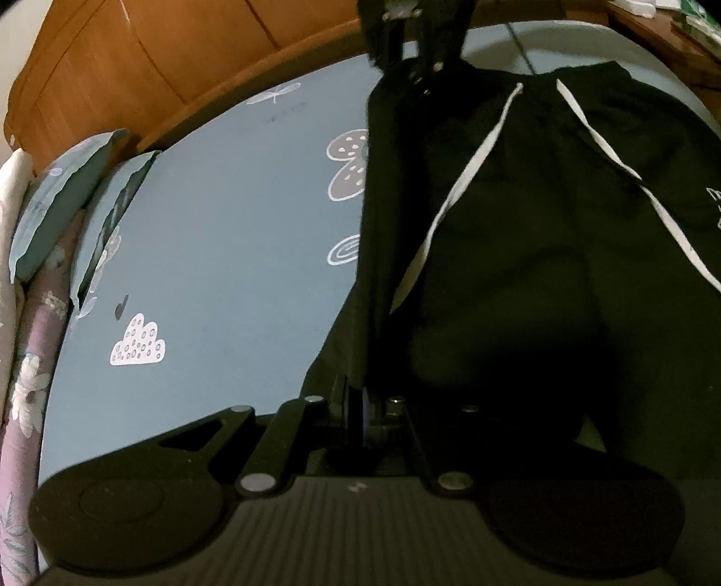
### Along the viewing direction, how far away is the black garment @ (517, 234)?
Approximately 0.195 m.

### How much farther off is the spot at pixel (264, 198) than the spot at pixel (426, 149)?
Approximately 0.109 m.

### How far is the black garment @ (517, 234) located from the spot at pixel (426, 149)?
Approximately 0.113 m.

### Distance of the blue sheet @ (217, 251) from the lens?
Approximately 0.351 m.

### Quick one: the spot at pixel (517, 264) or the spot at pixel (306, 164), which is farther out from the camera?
The spot at pixel (306, 164).

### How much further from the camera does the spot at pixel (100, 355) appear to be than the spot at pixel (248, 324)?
Approximately 0.099 m.

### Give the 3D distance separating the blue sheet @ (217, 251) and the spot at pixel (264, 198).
Approximately 0.082 m.

